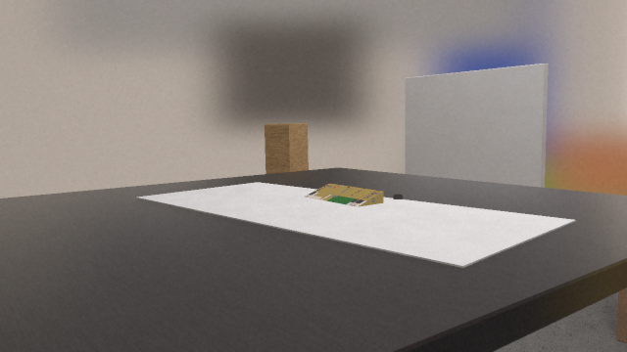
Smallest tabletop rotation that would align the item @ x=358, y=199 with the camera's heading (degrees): 35°
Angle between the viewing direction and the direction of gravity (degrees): 84°
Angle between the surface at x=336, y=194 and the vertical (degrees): 71°
